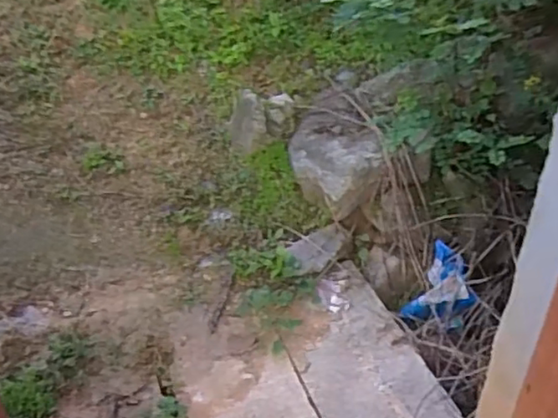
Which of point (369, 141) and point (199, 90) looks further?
point (199, 90)

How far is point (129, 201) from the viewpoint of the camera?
2.051m

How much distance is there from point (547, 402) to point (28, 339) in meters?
1.373

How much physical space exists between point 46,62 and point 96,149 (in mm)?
498

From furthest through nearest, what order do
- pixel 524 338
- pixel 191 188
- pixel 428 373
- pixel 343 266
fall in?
pixel 191 188 → pixel 343 266 → pixel 428 373 → pixel 524 338

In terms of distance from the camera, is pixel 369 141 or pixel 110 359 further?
pixel 369 141

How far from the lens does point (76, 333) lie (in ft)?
5.411

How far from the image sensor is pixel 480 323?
1.676 m

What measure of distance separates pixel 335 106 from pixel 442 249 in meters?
0.581

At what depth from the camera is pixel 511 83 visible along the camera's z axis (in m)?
1.995

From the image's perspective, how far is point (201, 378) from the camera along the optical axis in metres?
1.579

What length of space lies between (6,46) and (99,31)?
364 millimetres

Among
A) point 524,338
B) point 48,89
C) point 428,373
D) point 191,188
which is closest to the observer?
point 524,338

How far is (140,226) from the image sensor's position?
1992mm

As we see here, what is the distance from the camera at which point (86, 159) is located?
84.41 inches

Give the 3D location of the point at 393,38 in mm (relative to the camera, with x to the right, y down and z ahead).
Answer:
(423, -629, 2299)

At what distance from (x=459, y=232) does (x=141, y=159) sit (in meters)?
1.094

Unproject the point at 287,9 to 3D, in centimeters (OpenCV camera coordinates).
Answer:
(3.3, -78.5, 244.7)

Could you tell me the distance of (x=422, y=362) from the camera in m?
1.564

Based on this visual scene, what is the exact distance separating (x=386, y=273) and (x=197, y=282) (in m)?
0.565

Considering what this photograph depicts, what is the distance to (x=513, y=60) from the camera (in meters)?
1.893

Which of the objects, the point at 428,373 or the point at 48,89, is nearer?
the point at 428,373

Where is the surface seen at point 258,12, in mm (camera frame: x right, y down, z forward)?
(-83, -785, 2473)
